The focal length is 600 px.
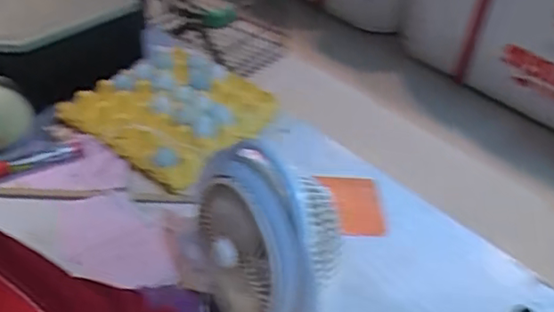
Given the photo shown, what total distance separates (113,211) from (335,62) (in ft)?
6.287

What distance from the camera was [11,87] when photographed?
3.253 ft

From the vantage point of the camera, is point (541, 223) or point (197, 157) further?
point (541, 223)

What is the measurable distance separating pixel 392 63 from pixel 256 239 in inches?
84.03

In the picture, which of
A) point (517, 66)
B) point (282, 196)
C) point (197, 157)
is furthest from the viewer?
point (517, 66)

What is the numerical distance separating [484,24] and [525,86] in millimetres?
281

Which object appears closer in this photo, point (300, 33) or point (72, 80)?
point (72, 80)

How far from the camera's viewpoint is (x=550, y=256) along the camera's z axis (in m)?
2.268

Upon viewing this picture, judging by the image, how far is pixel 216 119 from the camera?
1020 mm

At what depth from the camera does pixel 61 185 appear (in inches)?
38.21

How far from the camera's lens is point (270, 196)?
69.3 centimetres

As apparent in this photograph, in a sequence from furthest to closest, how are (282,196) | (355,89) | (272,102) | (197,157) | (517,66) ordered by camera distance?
1. (355,89)
2. (517,66)
3. (272,102)
4. (197,157)
5. (282,196)

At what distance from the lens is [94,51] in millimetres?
1054

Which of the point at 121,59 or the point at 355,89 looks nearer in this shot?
the point at 121,59

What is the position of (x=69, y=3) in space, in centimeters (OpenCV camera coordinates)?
(-37.5, -27.7, 108.0)

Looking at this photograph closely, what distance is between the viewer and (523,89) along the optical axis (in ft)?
7.467

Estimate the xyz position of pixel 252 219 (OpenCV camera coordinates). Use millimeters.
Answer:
(-28, 71, 678)

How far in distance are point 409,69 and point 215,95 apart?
67.78 inches

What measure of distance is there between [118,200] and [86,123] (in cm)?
16.2

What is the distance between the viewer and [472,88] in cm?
247.0

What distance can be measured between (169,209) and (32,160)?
244 millimetres

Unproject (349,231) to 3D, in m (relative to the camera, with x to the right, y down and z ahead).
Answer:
(0.115, 0.120, 0.956)

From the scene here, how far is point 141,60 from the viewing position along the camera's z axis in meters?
1.115
